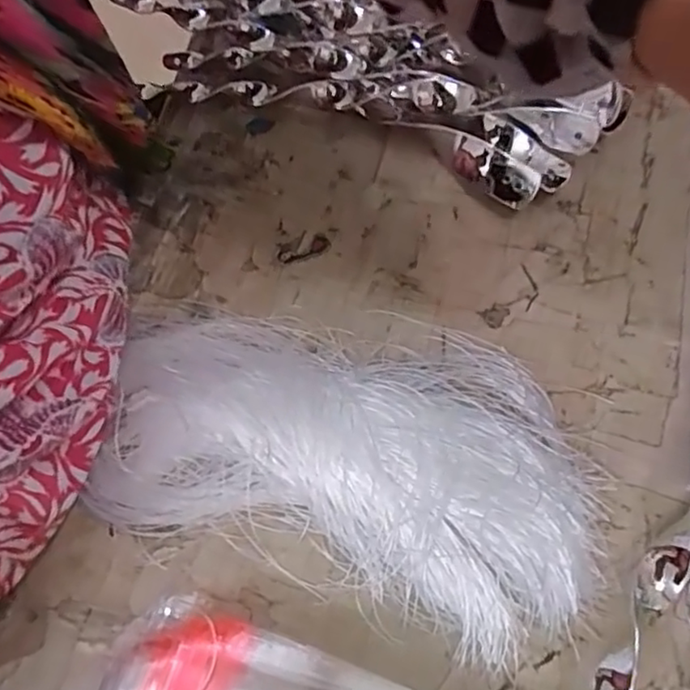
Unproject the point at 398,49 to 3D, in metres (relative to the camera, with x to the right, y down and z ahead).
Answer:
(0.031, -0.172, 0.374)

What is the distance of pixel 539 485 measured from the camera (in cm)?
30.4

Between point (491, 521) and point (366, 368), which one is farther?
point (366, 368)

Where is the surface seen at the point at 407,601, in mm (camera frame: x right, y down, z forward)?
(29, 119, 298)

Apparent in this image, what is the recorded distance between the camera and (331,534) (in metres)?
0.307

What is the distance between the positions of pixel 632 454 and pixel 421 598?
0.126 metres

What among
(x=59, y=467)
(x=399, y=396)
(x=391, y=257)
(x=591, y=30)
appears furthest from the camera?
(x=391, y=257)

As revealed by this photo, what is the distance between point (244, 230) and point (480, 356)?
0.149 m

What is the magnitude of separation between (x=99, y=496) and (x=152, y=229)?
14.8 cm

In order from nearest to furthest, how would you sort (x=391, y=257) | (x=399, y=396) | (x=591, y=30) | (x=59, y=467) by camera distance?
(x=591, y=30) < (x=59, y=467) < (x=399, y=396) < (x=391, y=257)

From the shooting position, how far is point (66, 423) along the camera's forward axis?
0.271 meters

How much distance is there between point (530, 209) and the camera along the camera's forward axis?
363mm

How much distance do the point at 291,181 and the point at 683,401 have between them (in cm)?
24.1

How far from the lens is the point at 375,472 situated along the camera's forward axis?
0.306 metres

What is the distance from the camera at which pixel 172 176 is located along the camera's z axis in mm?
379

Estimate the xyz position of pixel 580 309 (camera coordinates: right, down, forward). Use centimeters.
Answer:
(12.6, -1.9, 34.4)

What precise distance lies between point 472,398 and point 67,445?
0.635 feet

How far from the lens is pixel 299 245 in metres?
0.360

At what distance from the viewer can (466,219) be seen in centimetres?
36.5

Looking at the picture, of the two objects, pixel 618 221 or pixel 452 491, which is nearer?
pixel 452 491

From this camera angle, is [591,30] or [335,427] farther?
[335,427]

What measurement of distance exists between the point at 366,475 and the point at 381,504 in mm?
15

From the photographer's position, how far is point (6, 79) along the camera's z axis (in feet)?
0.701
